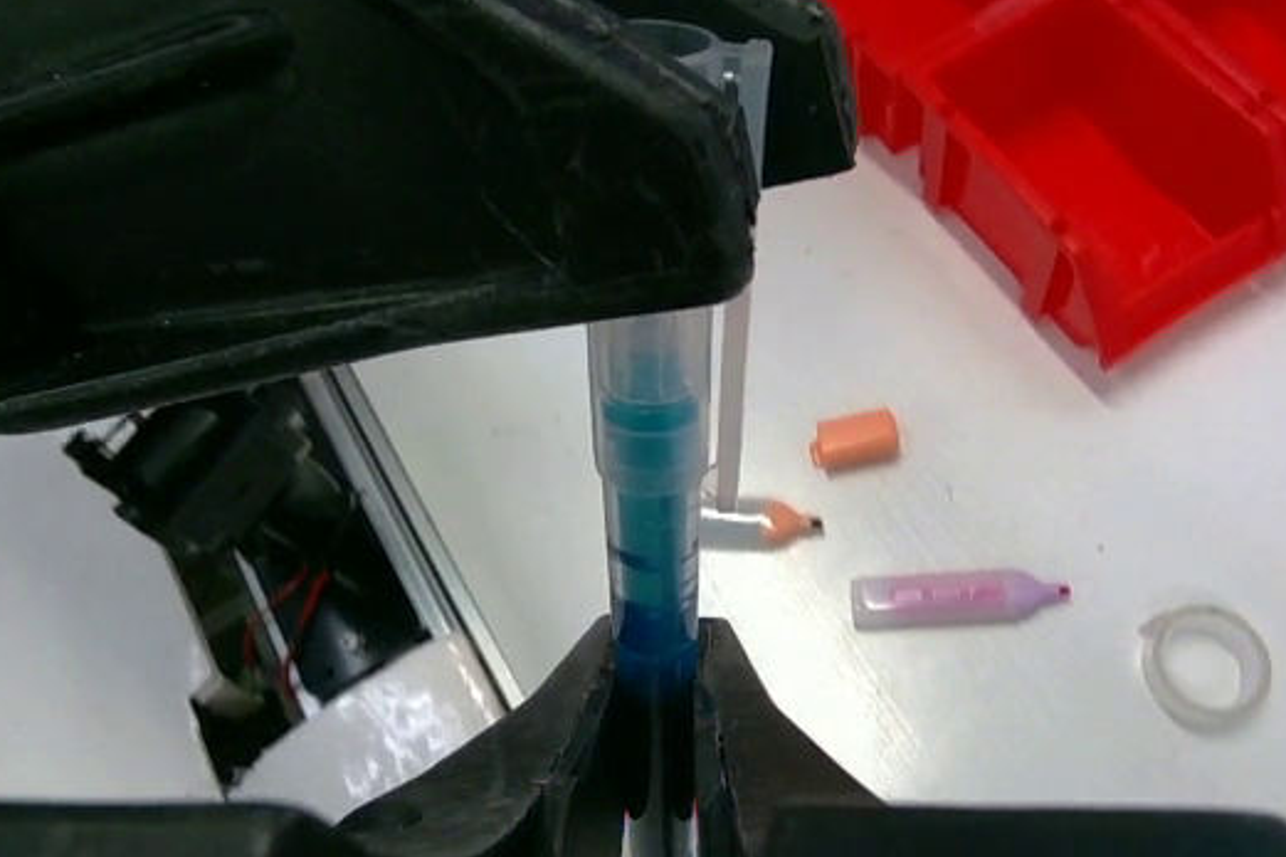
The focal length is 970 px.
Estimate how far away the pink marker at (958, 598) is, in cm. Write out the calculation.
Real span ~ 10.4 cm
Endpoints: (852, 603), (1069, 593)
Span in pixels = sqrt((1069 - 852)**2 + (603 - 593)**2) = 217 px
Depth = focal length * real span / span in pixels = 970 * 10.4 / 217 = 46.5 cm
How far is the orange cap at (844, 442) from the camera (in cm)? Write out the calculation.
Real span ~ 4.5 cm
Endpoints: (809, 450), (896, 432)
Span in pixels = sqrt((896 - 809)**2 + (450 - 432)**2) = 89 px
Depth = focal length * real span / span in pixels = 970 * 4.5 / 89 = 49.0 cm
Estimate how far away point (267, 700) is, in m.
0.508
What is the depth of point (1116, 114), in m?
0.530
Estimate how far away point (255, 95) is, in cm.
7.5
